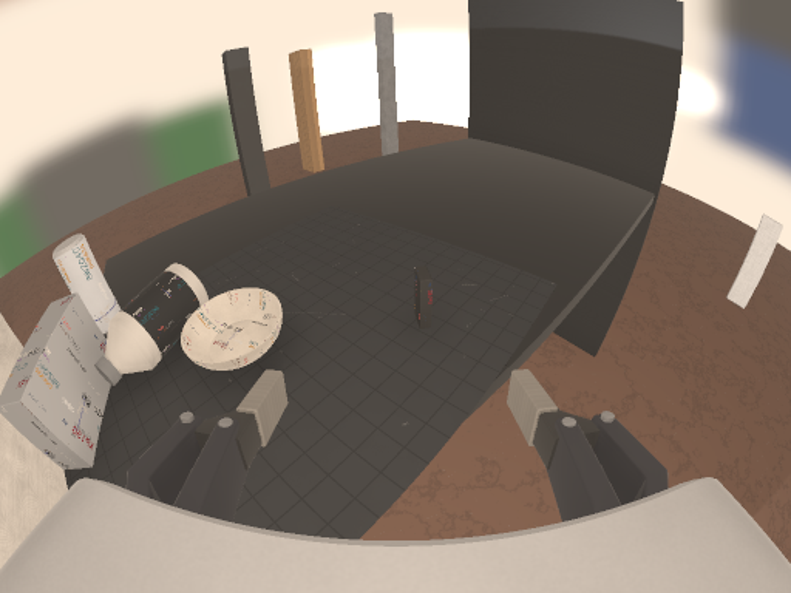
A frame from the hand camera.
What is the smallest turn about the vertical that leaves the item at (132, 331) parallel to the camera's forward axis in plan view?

around 18 deg

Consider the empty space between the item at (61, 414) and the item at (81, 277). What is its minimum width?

around 0.06 m

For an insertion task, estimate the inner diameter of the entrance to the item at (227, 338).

around 0.11 m

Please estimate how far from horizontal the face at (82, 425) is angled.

around 90 deg

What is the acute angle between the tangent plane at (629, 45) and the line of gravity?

around 0 deg

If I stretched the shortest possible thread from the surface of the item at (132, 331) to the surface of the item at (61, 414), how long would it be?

around 0.01 m

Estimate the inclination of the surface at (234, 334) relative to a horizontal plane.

around 0 deg

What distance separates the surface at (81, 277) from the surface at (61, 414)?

around 0.19 m

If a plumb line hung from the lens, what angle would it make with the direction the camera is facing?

around 52 deg

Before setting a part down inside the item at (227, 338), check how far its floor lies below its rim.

around 0.03 m

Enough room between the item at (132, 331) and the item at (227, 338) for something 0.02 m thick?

no

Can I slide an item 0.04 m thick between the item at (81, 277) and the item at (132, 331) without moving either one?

yes

